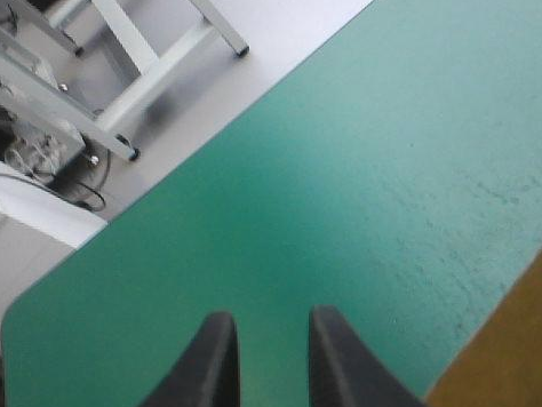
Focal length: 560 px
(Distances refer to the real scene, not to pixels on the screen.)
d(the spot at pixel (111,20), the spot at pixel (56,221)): 1.304 m
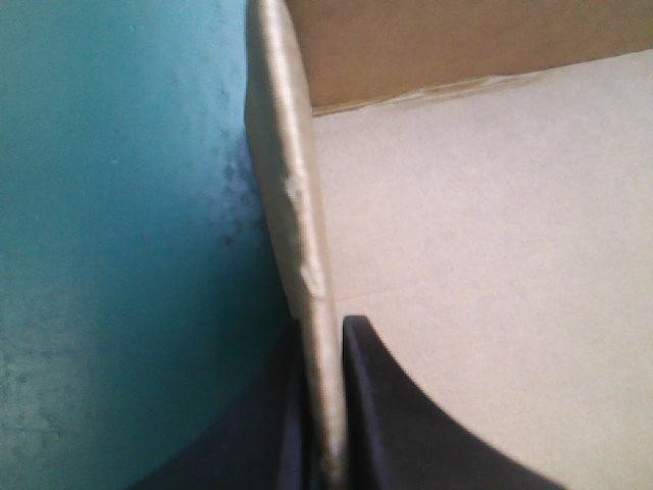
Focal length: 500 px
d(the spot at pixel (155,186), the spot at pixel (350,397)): 0.123 m
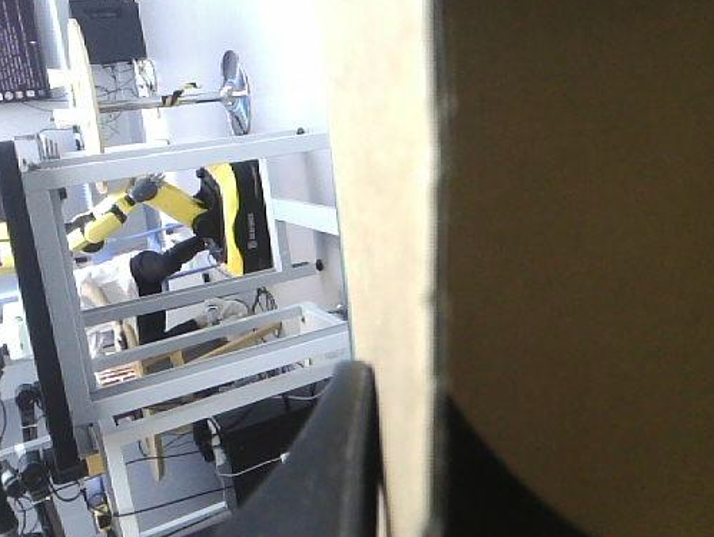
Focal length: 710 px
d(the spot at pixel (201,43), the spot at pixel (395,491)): 3.734 m
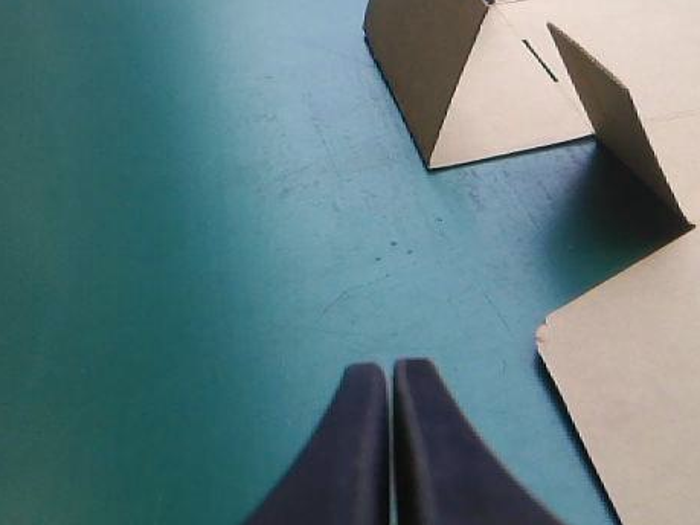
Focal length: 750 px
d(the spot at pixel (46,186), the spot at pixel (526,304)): 0.296 m
